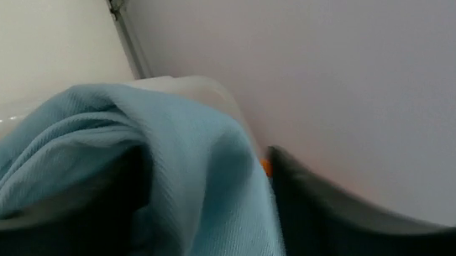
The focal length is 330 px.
The distance from the camera to the blue cloth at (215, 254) is 14 centimetres.
